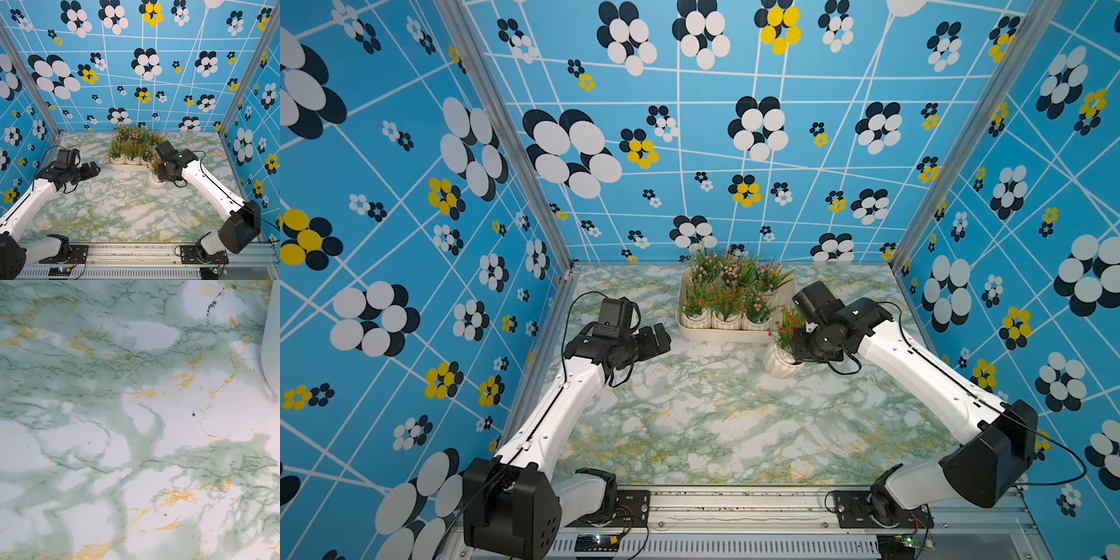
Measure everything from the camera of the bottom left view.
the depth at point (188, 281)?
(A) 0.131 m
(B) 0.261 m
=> (B) 0.261 m
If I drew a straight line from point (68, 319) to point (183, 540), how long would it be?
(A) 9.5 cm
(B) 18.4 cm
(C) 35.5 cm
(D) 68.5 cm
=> (B) 18.4 cm
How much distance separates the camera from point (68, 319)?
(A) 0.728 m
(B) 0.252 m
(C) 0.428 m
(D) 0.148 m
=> (B) 0.252 m
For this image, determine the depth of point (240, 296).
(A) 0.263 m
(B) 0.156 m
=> (A) 0.263 m
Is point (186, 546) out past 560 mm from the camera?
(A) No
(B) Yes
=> (A) No
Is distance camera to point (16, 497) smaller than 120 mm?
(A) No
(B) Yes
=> (A) No
